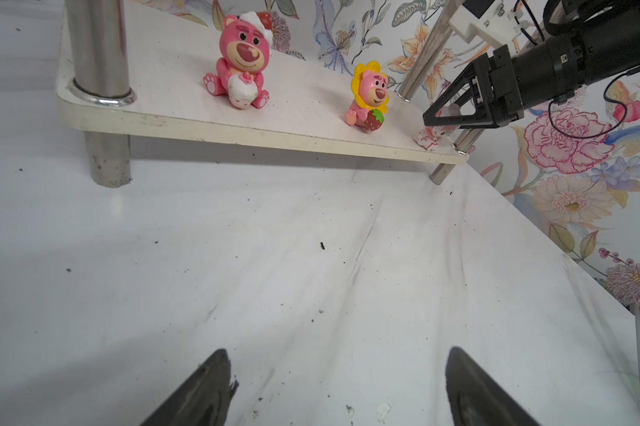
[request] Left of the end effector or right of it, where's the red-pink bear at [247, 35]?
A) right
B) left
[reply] B) left
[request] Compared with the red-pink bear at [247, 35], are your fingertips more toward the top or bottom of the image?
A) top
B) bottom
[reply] B) bottom
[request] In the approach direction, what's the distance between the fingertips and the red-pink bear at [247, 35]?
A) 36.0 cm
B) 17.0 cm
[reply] B) 17.0 cm
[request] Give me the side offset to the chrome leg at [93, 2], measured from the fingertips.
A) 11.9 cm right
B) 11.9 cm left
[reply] B) 11.9 cm left
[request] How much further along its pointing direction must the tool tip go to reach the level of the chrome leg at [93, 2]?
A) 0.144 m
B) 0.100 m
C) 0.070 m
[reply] B) 0.100 m
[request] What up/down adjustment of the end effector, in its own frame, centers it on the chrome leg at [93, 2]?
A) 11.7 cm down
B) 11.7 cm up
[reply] B) 11.7 cm up
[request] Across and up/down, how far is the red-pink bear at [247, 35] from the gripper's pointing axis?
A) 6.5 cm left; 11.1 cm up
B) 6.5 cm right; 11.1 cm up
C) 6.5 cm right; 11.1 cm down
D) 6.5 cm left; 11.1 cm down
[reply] A) 6.5 cm left; 11.1 cm up
